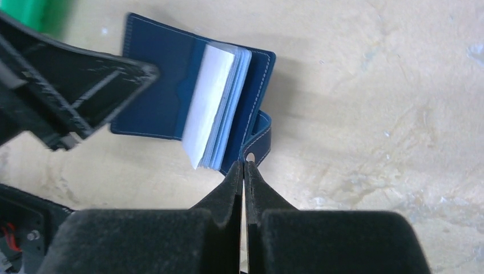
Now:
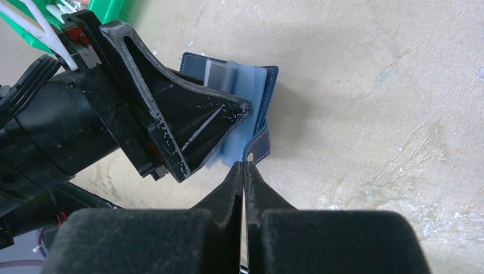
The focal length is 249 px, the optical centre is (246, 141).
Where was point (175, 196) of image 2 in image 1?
[145, 196]
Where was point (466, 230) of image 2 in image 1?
[451, 214]
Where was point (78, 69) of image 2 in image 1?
moved
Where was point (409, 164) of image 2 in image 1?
[396, 150]
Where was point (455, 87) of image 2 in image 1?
[444, 66]
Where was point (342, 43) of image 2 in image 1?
[324, 18]
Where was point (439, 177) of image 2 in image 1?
[426, 162]
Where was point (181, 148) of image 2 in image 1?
moved
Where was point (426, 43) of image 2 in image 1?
[415, 18]
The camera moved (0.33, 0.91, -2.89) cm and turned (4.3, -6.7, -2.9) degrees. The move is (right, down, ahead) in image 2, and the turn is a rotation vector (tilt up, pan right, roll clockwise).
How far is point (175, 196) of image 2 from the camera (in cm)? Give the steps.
In image 1: (145, 196)
Lens distortion: small
Without the rotation = (145, 196) rotated by (-4.3, 6.7, 2.9) degrees = (173, 209)
Shift in y = 209 - 196 = 13 px
Pixels from centre = 209 - 141 = 68 px
Depth = (focal length * move down - pixels from centre * move ahead) / shift = (249 * 0.91 - 68 * (-2.89)) / 13 = (226.59 - (-196.52)) / 13 = 423.11 / 13 = 32.5 cm
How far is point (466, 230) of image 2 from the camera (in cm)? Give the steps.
In image 1: (451, 214)
Lens distortion: small
Without the rotation = (451, 214) rotated by (-4.3, 6.7, 2.9) degrees = (507, 257)
Shift in x = 507 - 466 = 41 px
Pixels from centre = 507 - 246 = 261 px
Depth = (focal length * move right - pixels from centre * move ahead) / shift = (249 * 0.33 - 261 * (-2.89)) / 41 = (82.17 - (-754.29)) / 41 = 836.46 / 41 = 20.4 cm
